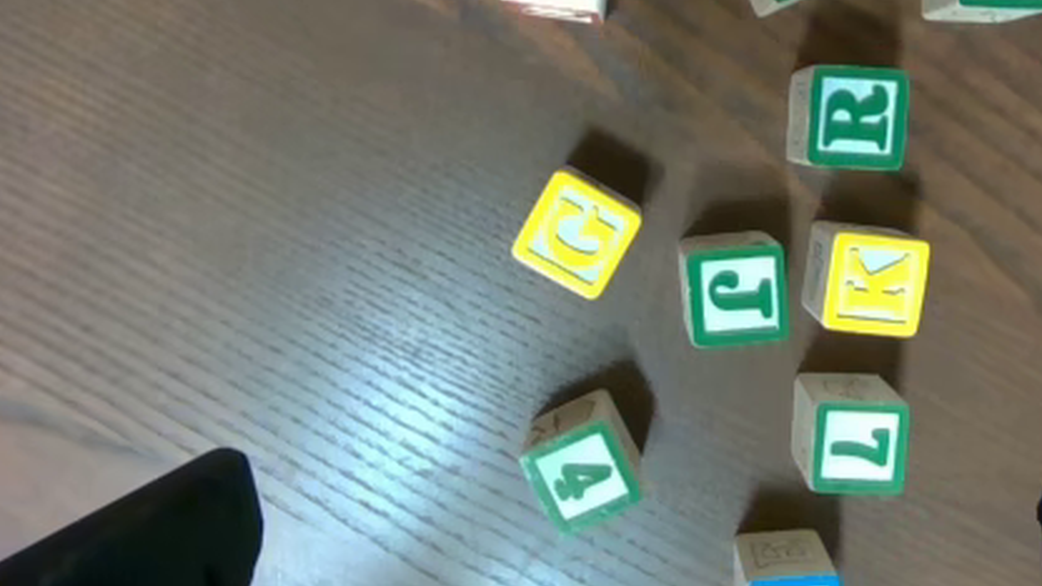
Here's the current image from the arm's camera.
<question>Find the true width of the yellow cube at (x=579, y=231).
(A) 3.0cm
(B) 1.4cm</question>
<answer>(A)</answer>
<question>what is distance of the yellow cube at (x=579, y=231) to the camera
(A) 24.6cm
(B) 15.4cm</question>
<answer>(A)</answer>
